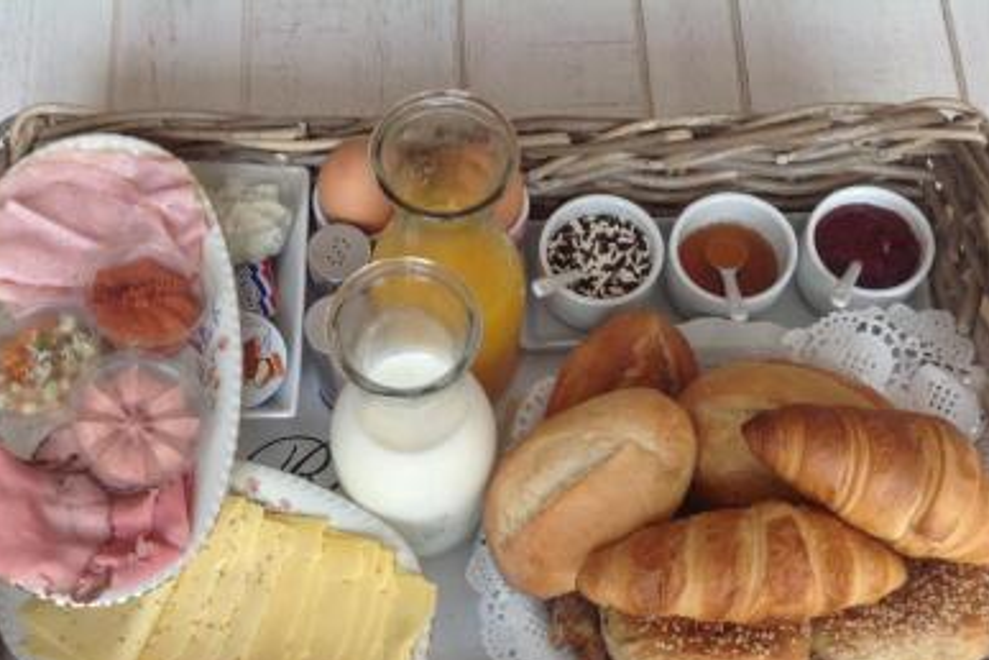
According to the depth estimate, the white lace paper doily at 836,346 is 36 inches from the camera.
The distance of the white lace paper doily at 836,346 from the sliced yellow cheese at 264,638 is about 12 inches.
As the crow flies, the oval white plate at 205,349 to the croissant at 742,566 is 11 inches.
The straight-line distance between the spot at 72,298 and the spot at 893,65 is 20 inches.
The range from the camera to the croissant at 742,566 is 31 inches.
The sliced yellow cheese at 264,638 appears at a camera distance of 34 inches.
